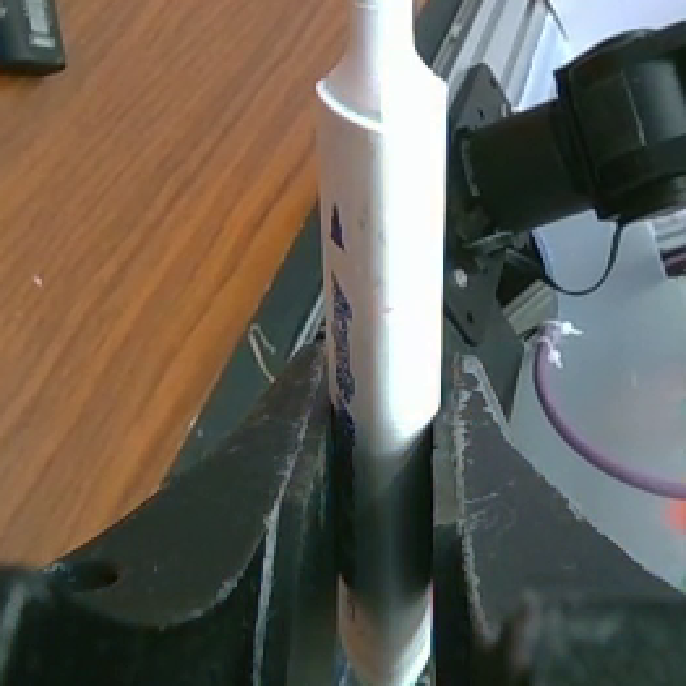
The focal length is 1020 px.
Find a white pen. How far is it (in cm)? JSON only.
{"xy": [384, 249], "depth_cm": 10.1}
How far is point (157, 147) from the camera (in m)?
0.354
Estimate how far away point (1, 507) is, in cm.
25.8
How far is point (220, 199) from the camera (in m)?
0.377
